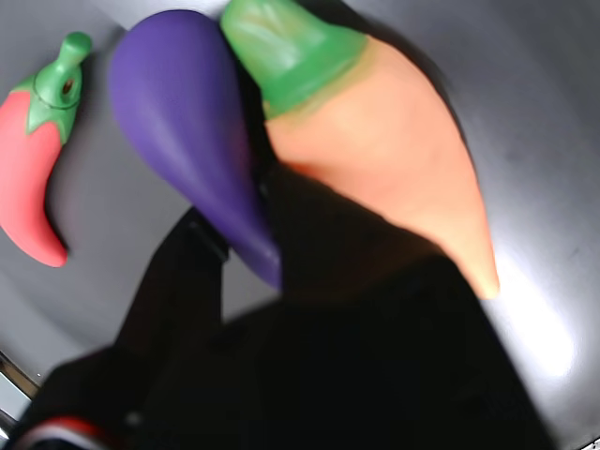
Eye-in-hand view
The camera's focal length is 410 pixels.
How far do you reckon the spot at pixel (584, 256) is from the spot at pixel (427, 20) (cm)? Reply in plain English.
The spot at pixel (427, 20) lies at a distance from the spot at pixel (584, 256) of about 12.8cm.
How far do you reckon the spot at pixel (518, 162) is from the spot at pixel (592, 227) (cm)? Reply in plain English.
The spot at pixel (592, 227) lies at a distance from the spot at pixel (518, 162) of about 5.4cm.
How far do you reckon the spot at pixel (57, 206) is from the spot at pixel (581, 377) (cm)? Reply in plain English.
The spot at pixel (581, 377) lies at a distance from the spot at pixel (57, 206) of about 34.3cm.
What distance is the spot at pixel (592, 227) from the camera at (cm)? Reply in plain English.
The distance between the lens and the spot at pixel (592, 227) is 13.6cm.
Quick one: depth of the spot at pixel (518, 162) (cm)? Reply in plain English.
The scene depth at the spot at pixel (518, 162) is 13.1cm.
